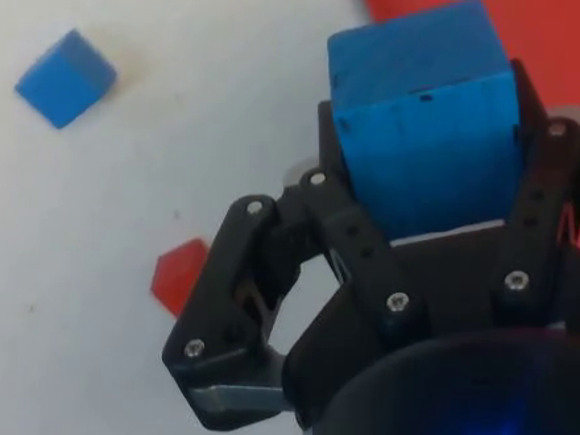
- pixel <273, 422> depth estimate: 54.1 cm
- foreground pick, pixel <27, 373> vs pixel <49, 201>: pixel <49, 201>
- pixel <232, 8> distance from viewpoint: 37.6 cm
- deeper object, pixel <186, 413> vs pixel <111, 161>: pixel <186, 413>
- pixel <123, 232> camera range: 45.2 cm
